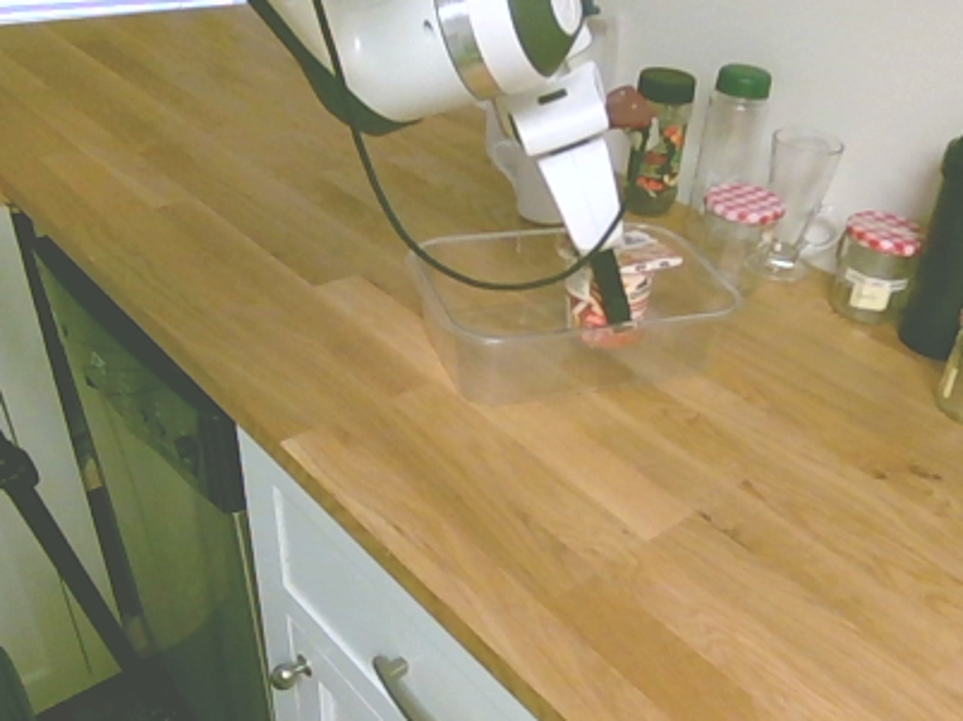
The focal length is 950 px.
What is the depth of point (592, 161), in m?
0.664
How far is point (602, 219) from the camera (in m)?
0.681
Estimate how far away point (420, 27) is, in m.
0.579
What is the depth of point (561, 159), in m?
0.667
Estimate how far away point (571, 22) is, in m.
0.602
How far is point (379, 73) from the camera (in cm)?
59.9
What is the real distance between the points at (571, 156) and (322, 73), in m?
0.176
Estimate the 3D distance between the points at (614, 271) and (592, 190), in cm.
10.0
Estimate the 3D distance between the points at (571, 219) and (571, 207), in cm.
0.9
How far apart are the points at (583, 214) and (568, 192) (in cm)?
1.9
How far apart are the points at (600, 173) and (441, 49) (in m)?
0.142
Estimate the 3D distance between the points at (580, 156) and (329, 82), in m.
0.176
